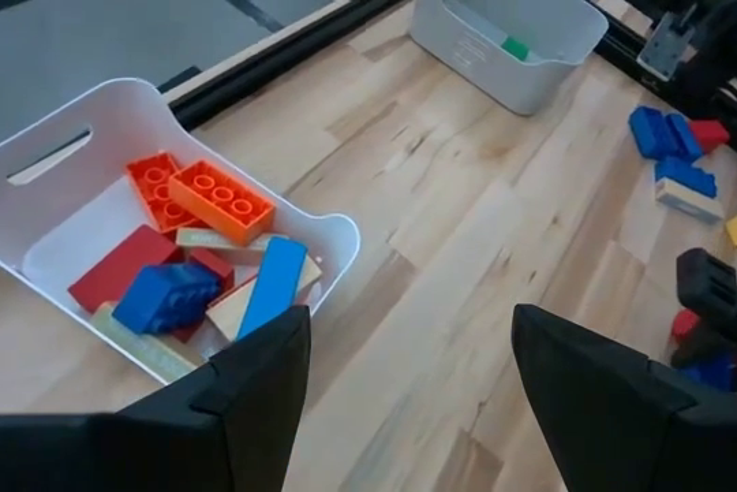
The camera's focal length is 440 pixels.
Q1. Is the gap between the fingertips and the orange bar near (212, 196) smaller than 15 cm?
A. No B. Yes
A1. A.

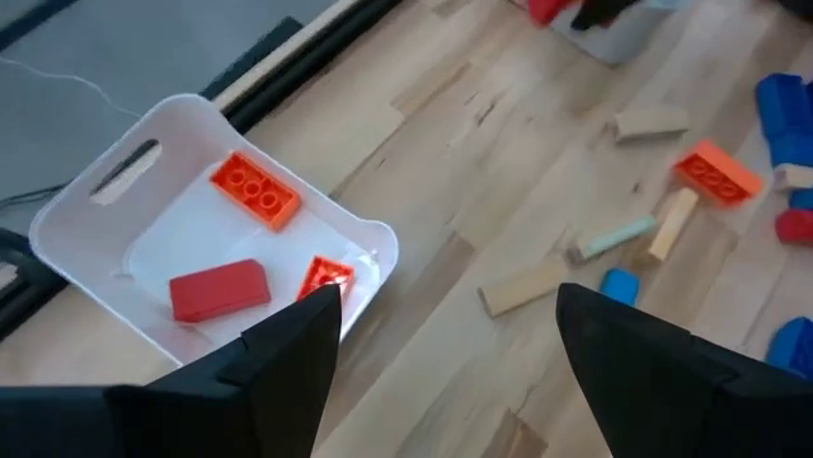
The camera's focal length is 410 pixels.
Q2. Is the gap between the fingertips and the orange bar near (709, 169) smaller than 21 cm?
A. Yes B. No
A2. B.

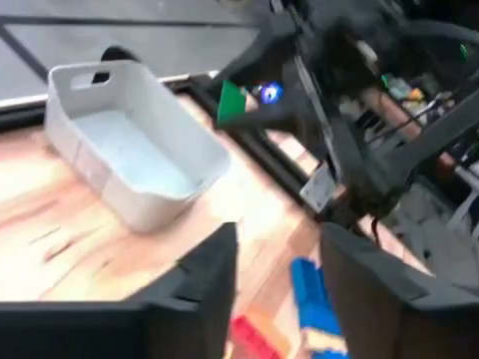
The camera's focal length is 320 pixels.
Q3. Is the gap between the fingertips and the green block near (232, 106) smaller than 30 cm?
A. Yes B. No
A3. A.

